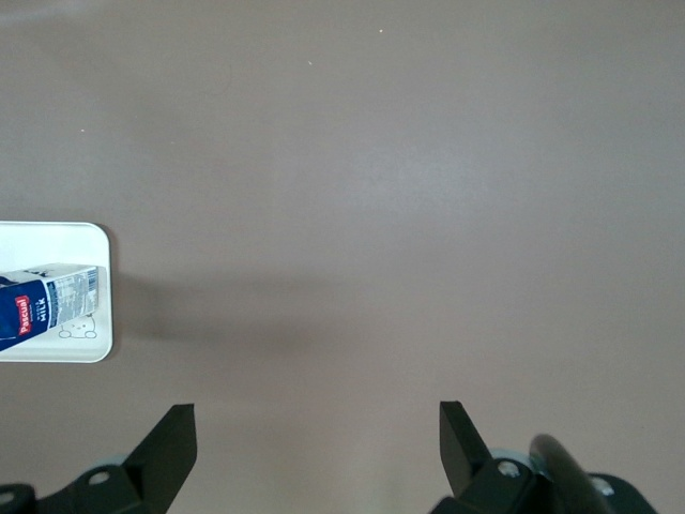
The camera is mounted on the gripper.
Of the two, the milk @ column 52, row 306 and the spot at column 568, row 466, which is closest to the camera? spot at column 568, row 466
Is it more than 1000 mm from the camera to the spot at column 475, row 281? True or false? False
How much is the distance from the spot at column 475, row 281 to the milk @ column 52, row 306, in millimetres? Just the number. 599
